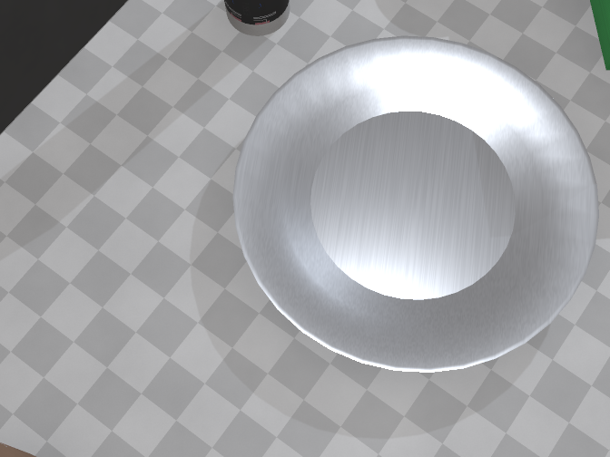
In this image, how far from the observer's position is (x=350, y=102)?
0.632 m

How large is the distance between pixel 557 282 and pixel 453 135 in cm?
13.1

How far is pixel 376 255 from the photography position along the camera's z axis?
595 millimetres

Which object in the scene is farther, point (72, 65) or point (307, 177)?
point (72, 65)

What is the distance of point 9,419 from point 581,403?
368 millimetres

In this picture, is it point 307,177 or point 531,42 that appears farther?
point 531,42

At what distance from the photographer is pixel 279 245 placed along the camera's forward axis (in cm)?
58.9

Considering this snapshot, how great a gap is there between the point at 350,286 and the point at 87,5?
67.5 cm

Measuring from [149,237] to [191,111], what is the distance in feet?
0.331

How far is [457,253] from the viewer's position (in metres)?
0.595

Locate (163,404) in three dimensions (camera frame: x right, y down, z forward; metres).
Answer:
(-0.091, 0.114, 0.565)

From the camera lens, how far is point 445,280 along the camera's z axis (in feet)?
1.929

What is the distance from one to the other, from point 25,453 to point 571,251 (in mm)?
367

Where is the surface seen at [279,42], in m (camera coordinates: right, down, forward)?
(-0.020, -0.141, 0.662)

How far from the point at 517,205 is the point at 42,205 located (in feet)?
1.092

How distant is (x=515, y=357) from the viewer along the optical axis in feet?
1.878

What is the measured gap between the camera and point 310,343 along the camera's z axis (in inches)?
22.77

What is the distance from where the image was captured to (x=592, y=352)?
22.56 inches

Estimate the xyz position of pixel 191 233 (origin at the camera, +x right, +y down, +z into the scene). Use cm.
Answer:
(-7.8, 0.3, 60.7)

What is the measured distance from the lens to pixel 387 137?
2.058 feet
